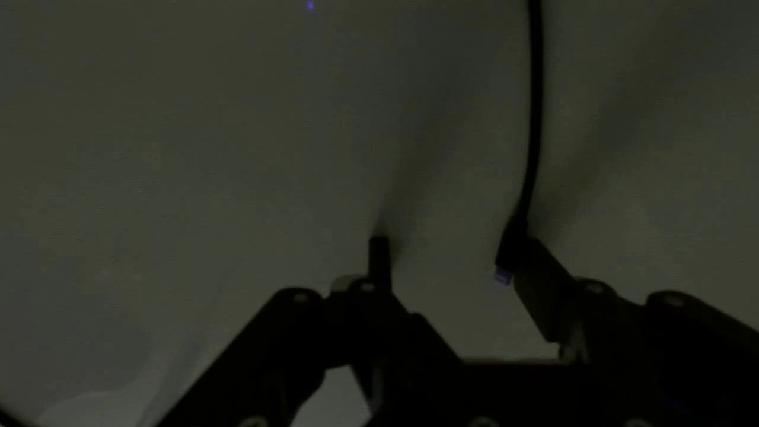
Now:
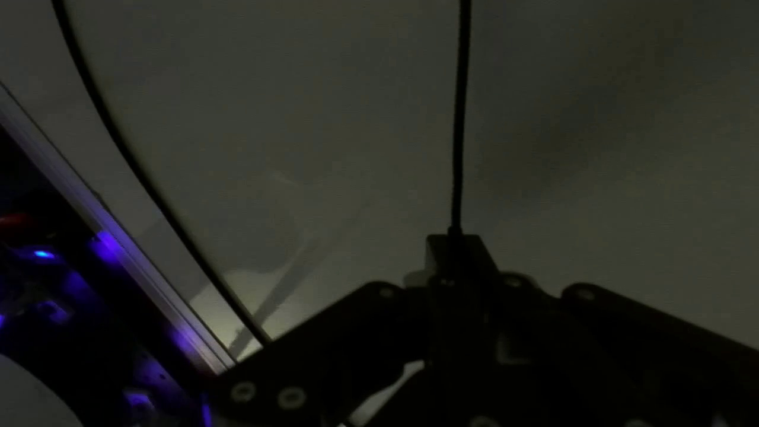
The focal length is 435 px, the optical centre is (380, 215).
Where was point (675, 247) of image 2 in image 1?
[332, 94]
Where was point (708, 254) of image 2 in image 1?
[365, 90]
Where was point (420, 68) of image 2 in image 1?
out of view
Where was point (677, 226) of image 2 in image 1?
[320, 69]
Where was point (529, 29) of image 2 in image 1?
out of view
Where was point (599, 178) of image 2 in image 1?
[217, 38]
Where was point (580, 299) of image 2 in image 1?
on the gripper
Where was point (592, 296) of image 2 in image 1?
on the gripper
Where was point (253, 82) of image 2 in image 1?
out of view
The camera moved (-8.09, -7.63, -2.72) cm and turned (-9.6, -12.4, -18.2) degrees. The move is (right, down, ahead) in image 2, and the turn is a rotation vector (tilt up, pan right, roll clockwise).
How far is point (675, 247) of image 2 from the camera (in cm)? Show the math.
Match in image 1: (332, 94)
Lens distortion: small
Without the rotation = (332, 94) rotated by (9.6, 12.4, 18.2) degrees = (481, 16)
Parallax in y = 16 − 247 = -231 px
Pixels from centre = 16 − 215 = -199 px
Depth = (focal length × move down − pixels from centre × move ahead) ÷ parallax = (435 × (-7.63) − (-199) × (-2.72)) ÷ (-231) = (-3319.05 − 541.28) ÷ (-231) = -3860.33 ÷ (-231) = 16.7 cm
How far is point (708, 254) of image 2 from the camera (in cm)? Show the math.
Match in image 1: (365, 90)
Lens distortion: small
Without the rotation = (365, 90) rotated by (9.6, 12.4, 18.2) degrees = (517, 20)
Parallax in y = 20 − 254 = -234 px
Pixels from centre = 20 − 215 = -195 px
Depth = (focal length × move down − pixels from centre × move ahead) ÷ parallax = (435 × (-7.63) − (-195) × (-2.72)) ÷ (-234) = (-3319.05 − 530.4) ÷ (-234) = -3849.45 ÷ (-234) = 16.5 cm
